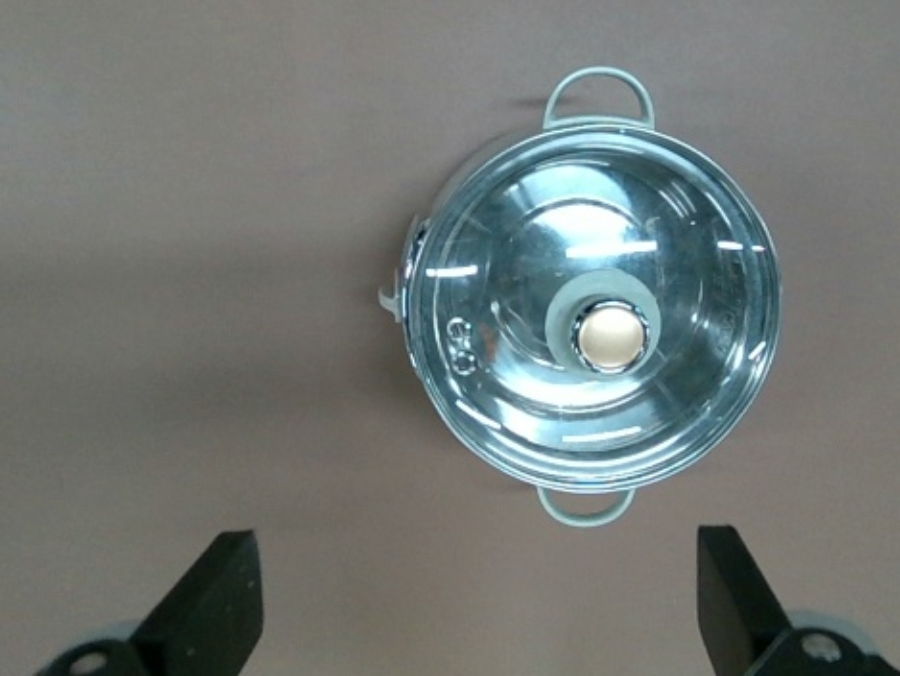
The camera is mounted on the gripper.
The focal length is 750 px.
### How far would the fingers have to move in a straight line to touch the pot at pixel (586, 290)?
27.9 centimeters

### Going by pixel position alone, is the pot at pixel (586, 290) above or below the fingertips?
above

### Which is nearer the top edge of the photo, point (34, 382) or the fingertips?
point (34, 382)

